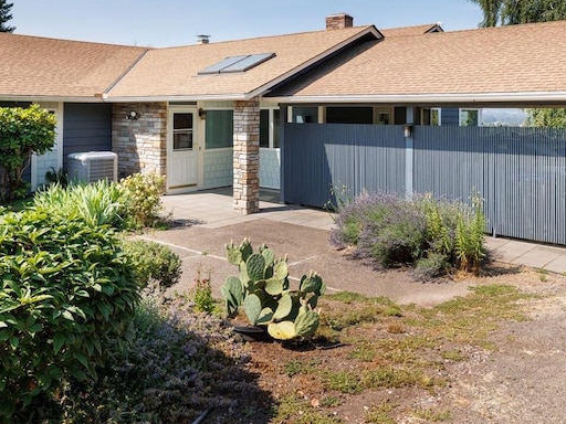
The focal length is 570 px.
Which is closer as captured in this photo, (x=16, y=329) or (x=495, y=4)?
(x=16, y=329)

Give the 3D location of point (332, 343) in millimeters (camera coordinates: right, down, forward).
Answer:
(481, 1288, 5545)

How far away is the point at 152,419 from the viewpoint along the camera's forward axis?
12.9 ft

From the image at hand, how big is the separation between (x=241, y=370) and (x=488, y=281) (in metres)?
4.52

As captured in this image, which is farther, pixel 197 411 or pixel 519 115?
pixel 519 115

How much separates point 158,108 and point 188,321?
11013 mm

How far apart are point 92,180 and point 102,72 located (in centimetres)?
419

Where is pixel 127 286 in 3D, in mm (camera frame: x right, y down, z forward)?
(-986, 475, 3674)

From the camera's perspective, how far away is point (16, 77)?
1470 cm

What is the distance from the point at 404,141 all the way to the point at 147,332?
822 centimetres

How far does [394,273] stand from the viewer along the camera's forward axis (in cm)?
846

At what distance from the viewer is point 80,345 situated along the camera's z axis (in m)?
3.31

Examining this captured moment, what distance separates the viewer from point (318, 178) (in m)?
13.6

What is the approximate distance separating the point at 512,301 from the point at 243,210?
24.4 ft

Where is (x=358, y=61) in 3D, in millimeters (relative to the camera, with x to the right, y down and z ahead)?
(1898, -3777, 14231)

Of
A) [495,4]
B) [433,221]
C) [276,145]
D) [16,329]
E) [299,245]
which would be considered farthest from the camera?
[495,4]

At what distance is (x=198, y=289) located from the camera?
6.19 m

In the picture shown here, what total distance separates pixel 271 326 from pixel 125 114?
12.3 meters

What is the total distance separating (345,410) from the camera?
4227 mm

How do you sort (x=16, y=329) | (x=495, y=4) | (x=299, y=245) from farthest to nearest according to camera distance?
(x=495, y=4), (x=299, y=245), (x=16, y=329)

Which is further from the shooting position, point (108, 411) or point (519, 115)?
point (519, 115)

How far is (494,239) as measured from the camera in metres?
10.6

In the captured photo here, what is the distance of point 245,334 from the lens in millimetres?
5573
